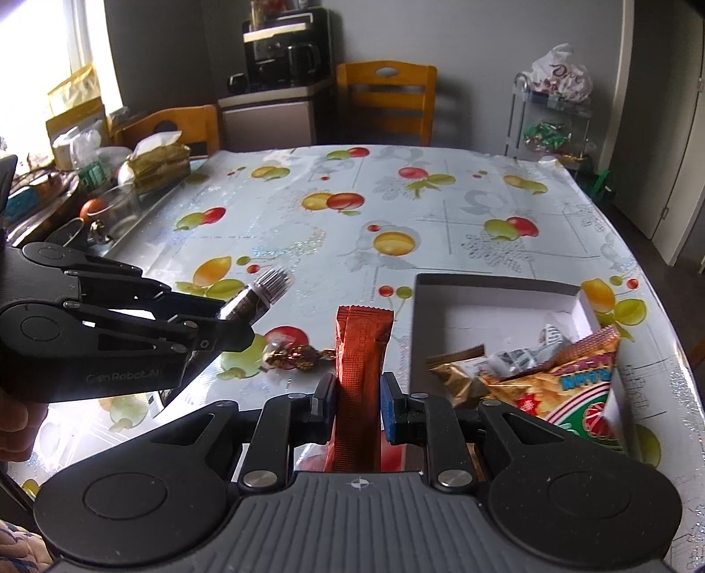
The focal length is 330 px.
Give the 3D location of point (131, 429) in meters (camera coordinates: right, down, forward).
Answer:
(-0.221, 0.138, 0.250)

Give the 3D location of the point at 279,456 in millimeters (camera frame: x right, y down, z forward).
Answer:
(-16, 36, 63)

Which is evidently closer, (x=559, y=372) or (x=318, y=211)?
(x=559, y=372)

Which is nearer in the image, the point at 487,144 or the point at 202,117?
the point at 202,117

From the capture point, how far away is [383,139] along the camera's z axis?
54.68 inches

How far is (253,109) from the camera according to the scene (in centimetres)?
114.0

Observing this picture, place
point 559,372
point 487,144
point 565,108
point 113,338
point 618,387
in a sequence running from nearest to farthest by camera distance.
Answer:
point 113,338
point 559,372
point 618,387
point 565,108
point 487,144

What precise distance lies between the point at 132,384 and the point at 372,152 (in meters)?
0.668

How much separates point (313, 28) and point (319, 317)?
4.489ft

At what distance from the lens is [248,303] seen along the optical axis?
0.198m

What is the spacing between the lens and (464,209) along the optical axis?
1.606 ft

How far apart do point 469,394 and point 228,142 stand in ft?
4.559

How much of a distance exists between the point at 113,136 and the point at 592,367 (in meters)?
1.227

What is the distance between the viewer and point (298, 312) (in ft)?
1.164

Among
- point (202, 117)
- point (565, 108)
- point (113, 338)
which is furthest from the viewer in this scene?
point (565, 108)

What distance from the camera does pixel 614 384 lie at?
0.217 metres

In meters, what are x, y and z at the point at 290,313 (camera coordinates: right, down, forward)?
(-0.067, 0.029, 0.354)

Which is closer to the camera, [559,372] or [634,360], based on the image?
[559,372]

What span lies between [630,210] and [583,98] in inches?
59.97

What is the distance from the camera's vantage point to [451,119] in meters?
1.361

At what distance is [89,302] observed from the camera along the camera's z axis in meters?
0.144

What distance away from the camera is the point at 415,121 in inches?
51.19

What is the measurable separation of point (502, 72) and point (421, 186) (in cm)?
112.4
